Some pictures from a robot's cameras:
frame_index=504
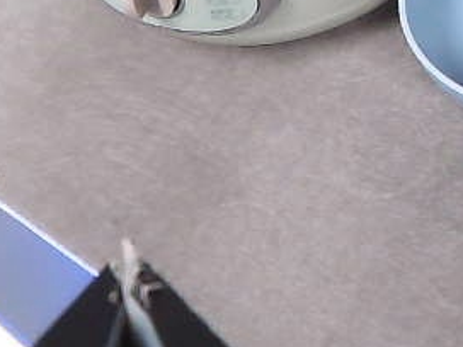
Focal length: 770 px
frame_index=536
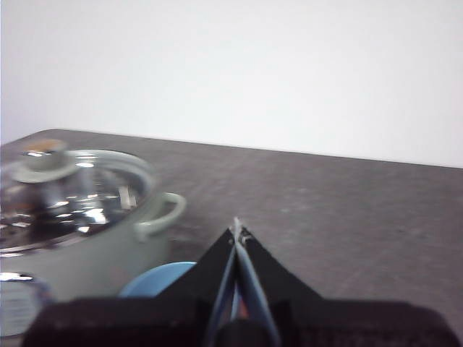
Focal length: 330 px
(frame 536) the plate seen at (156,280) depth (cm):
36.9
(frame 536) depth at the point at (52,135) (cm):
94.9
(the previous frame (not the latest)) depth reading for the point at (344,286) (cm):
37.4
